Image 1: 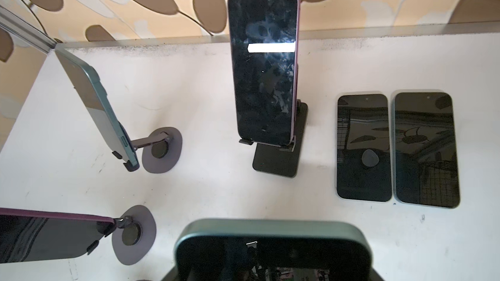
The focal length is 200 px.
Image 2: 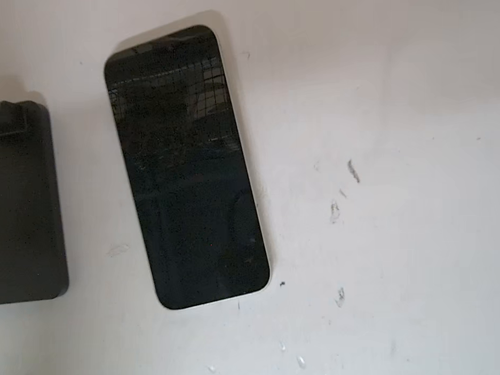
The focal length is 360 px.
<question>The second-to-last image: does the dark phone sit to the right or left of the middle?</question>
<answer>Right</answer>
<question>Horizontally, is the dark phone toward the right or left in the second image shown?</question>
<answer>Left</answer>
